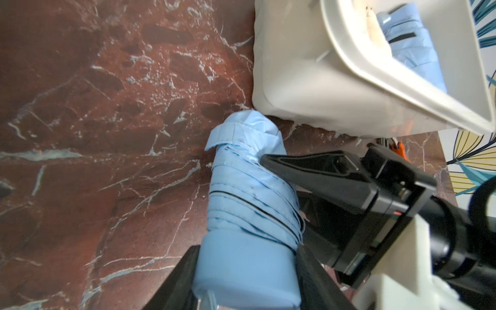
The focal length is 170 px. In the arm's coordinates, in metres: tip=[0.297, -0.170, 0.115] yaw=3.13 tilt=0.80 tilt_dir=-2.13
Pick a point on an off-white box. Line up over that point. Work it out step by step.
Off-white box: pixel (349, 67)
Spot straight below the gripper: (247, 252)
Gap right in the image ≈ 0.046 m
Gap up in the image ≈ 0.097 m
Image right, in the arm's axes = (cos(yaw), sin(yaw)) = (cos(3.13), sin(3.13)) = (-1.000, 0.012)
Image up, in the arm's axes = (-sin(yaw), cos(yaw)) = (-0.012, -1.000)
Move = gap right · image right + gap up · image up = 0.046 · (-1.000, 0.012) + 0.097 · (-0.012, -1.000) = (-0.047, -0.096) m
Target = tip + move = (0.297, -0.170) + (-0.047, -0.096) = (0.250, -0.266) m
Distance to move = √((-0.047)² + (-0.096)²) = 0.107 m
Lined up to begin with (within 0.02 m)? 0.107 ≥ 0.02, so no
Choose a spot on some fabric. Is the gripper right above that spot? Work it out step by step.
Fabric: pixel (249, 187)
Spot straight below the gripper: (247, 252)
Gap right in the image ≈ 0.009 m
Gap up in the image ≈ 0.032 m
Image right, in the arm's axes = (cos(yaw), sin(yaw)) = (cos(3.13), sin(3.13)) = (-1.000, 0.012)
Image up, in the arm's axes = (-sin(yaw), cos(yaw)) = (-0.012, -1.000)
Move = gap right · image right + gap up · image up = 0.009 · (-1.000, 0.012) + 0.032 · (-0.012, -1.000) = (-0.009, -0.032) m
Target = tip + move = (0.297, -0.170) + (-0.009, -0.032) = (0.288, -0.202) m
Distance to move = √((-0.009)² + (-0.032)²) = 0.033 m
Lined up (within 0.02 m)? 0.033 ≥ 0.02, so no
